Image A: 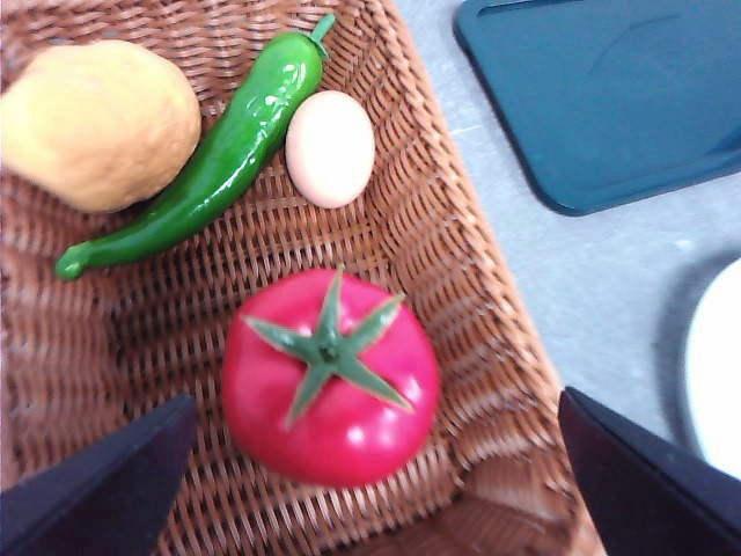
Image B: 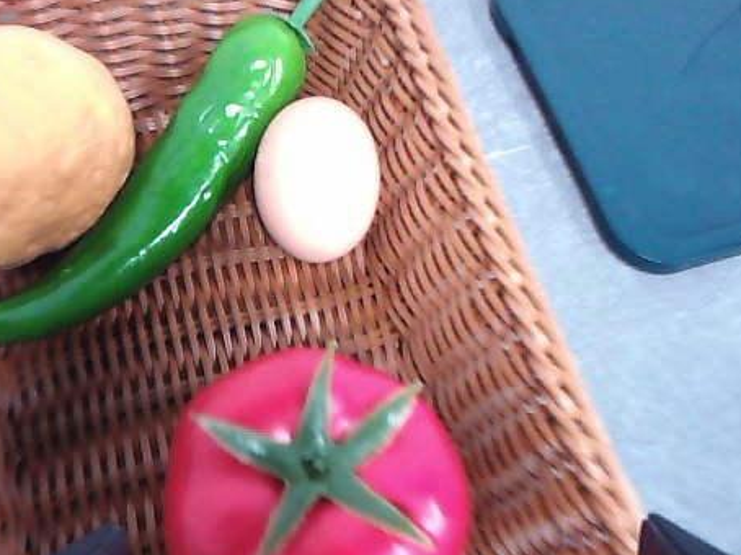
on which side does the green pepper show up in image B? Left.
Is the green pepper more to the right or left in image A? Left.
